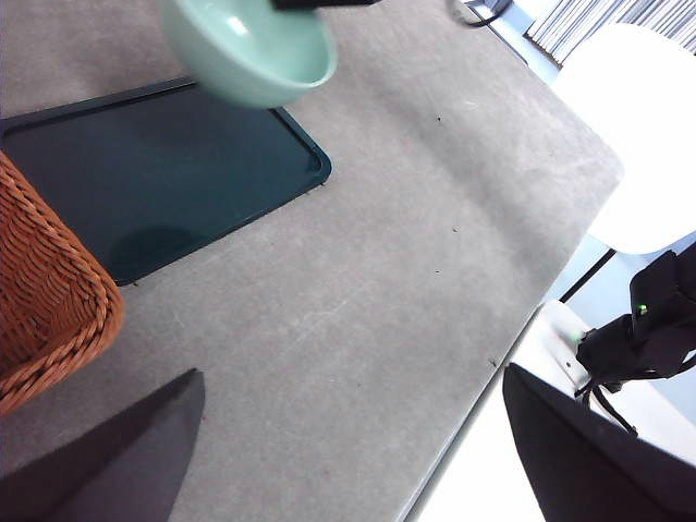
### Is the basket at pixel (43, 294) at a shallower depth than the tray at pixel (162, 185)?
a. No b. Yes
b. Yes

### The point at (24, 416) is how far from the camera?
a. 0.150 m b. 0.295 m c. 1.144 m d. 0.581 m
b. 0.295 m

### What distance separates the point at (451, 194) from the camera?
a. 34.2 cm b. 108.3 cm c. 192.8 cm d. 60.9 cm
d. 60.9 cm

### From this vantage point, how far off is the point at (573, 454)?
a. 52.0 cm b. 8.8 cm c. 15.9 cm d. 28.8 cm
b. 8.8 cm

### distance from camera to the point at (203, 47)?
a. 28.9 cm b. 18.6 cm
a. 28.9 cm

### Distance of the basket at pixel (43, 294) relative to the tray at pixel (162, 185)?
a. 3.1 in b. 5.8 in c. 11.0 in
b. 5.8 in

